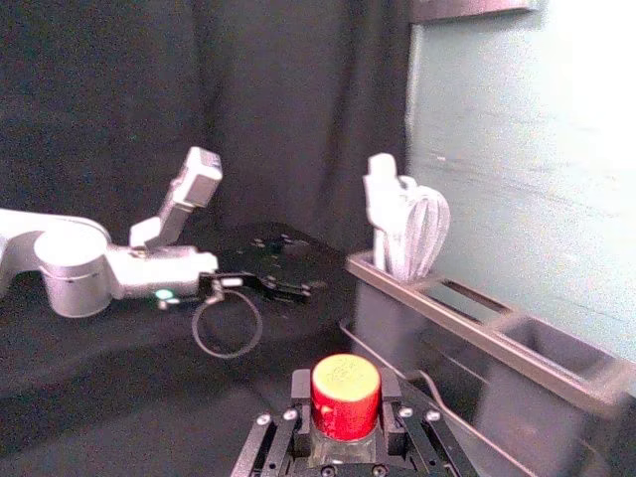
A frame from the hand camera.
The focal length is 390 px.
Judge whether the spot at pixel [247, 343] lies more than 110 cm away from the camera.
Nope.
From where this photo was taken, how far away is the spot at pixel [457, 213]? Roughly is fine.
93 cm.
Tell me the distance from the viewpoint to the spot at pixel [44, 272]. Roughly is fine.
37 cm.
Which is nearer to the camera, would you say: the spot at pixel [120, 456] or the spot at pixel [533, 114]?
The spot at pixel [120, 456].
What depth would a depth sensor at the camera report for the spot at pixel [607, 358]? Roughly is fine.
26 cm.
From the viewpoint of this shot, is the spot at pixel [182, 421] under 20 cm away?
Nope.
